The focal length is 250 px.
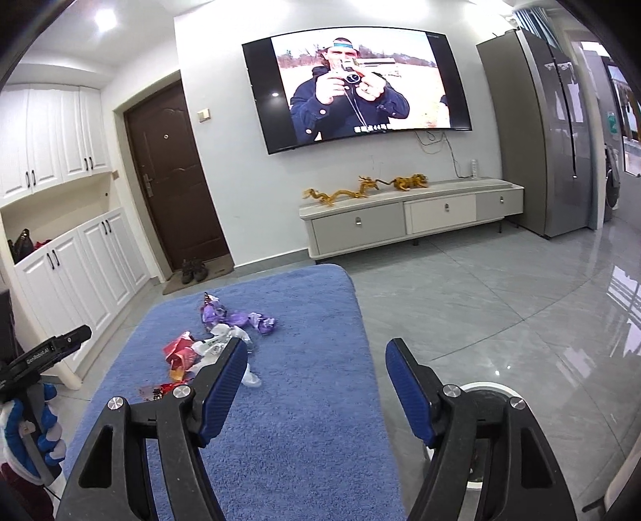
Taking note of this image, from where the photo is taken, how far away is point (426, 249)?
5.276 feet

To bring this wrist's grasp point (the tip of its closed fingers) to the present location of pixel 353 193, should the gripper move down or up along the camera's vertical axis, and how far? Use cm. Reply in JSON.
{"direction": "up", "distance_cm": 60.1}

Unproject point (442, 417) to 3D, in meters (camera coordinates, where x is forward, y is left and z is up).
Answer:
(0.066, -0.042, -0.047)

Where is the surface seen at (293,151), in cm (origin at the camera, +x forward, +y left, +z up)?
(148.5, 15.7, 84.8)

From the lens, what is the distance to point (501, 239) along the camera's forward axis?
1491 mm

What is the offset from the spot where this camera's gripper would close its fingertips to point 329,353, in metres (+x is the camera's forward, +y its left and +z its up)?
(0.231, -0.018, -0.076)

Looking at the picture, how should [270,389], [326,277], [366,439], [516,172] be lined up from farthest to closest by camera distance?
1. [516,172]
2. [326,277]
3. [270,389]
4. [366,439]

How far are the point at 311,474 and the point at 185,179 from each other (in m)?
2.542

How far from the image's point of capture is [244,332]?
1.324ft

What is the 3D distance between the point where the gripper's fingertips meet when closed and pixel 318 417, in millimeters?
193

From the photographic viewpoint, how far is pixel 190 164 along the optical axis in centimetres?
197.8

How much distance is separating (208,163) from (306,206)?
0.776 m

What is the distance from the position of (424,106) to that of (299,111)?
2.914ft

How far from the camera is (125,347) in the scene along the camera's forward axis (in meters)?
0.488

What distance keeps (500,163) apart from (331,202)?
164.8 cm

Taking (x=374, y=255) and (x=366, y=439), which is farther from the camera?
(x=374, y=255)

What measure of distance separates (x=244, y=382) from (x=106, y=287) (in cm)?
206.6

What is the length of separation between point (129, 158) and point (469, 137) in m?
3.189

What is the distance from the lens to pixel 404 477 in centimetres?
47.7

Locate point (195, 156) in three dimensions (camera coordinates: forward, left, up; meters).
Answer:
(1.948, 1.160, 1.179)

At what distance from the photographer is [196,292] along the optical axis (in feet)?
6.033

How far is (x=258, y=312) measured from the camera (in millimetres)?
501

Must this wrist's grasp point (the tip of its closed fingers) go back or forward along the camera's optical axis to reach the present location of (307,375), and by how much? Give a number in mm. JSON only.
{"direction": "forward", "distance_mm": 204}

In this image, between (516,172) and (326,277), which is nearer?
(326,277)

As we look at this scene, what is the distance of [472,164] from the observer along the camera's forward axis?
1571 millimetres

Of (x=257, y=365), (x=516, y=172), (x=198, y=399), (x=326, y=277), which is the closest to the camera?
(x=198, y=399)

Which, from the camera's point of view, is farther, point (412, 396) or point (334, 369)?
point (334, 369)
